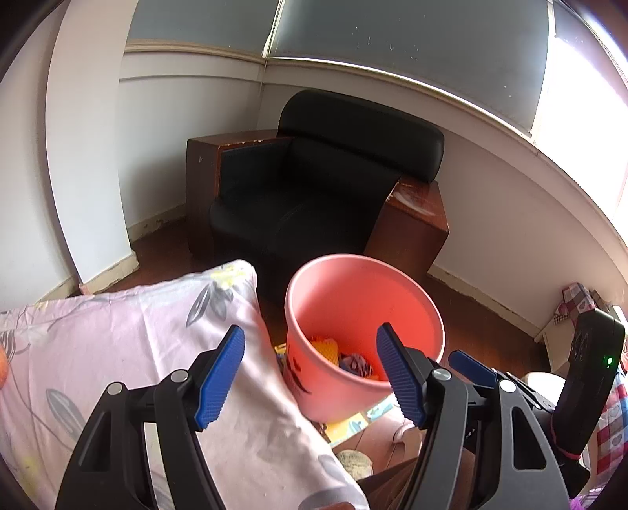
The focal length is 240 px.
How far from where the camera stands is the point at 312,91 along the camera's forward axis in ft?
3.350

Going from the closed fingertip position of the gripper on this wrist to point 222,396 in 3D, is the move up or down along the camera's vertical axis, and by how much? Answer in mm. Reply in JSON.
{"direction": "down", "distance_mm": 17}

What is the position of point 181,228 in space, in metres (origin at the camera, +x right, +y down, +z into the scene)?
(-0.715, -0.207, 1.172)

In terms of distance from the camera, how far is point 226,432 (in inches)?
7.13

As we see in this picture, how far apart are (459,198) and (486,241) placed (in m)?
0.291

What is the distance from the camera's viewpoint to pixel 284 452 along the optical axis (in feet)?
0.572

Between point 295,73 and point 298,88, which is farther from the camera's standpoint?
point 298,88

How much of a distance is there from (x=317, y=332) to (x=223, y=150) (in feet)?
2.106

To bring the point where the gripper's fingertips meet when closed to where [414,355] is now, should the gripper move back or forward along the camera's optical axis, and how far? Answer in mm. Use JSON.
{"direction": "back", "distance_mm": 42}

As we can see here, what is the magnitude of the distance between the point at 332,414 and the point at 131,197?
4.041 feet

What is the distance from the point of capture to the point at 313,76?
1.047 m

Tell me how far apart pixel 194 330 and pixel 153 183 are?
1123 millimetres

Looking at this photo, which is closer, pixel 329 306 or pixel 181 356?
pixel 181 356

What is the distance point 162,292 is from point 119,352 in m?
0.100

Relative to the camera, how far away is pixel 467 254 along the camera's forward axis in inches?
46.39

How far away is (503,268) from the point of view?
109.0cm

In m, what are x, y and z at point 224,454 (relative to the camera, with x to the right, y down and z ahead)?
(-0.081, 0.174, 0.162)

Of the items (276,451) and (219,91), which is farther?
(219,91)

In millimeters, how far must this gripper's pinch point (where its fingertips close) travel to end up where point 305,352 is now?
121

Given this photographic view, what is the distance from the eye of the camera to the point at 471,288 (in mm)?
1247

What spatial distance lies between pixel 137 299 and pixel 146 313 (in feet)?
0.075

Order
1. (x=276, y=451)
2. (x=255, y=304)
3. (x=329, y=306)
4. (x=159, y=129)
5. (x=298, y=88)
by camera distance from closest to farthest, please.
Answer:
(x=276, y=451), (x=255, y=304), (x=329, y=306), (x=159, y=129), (x=298, y=88)

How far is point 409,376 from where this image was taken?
77 millimetres

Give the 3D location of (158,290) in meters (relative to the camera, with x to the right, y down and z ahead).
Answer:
(-0.199, 0.031, 0.268)

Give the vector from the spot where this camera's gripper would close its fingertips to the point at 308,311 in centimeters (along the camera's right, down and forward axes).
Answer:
(-0.6, 4.0, 26.6)

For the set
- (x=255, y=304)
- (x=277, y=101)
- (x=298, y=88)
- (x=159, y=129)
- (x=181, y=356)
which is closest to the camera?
(x=181, y=356)

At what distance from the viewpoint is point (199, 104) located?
957 mm
